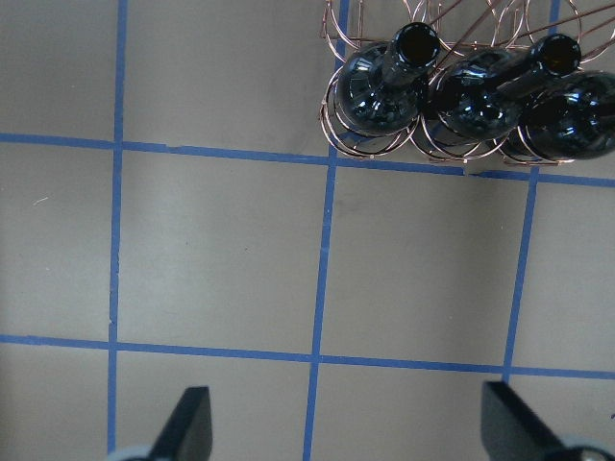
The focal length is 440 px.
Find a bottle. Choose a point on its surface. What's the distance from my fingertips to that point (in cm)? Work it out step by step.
Where the fingertips would meet: pixel (343, 394), depth ~ 16.0 cm
Bottle: pixel (381, 91), depth ~ 32.6 cm
Forward = object depth - fingertip depth = 32.6 - 16.0 = 16.6 cm
Right of the fingertips ~ 3.9 cm
Down from the fingertips ~ -16.0 cm
Total distance = sqrt(forward**2 + right**2 + down**2) = sqrt(16.6**2 + 3.9**2 + (-16.0)**2) = 23.4 cm
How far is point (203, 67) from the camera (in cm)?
49.6
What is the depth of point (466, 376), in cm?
55.2
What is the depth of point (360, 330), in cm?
54.1
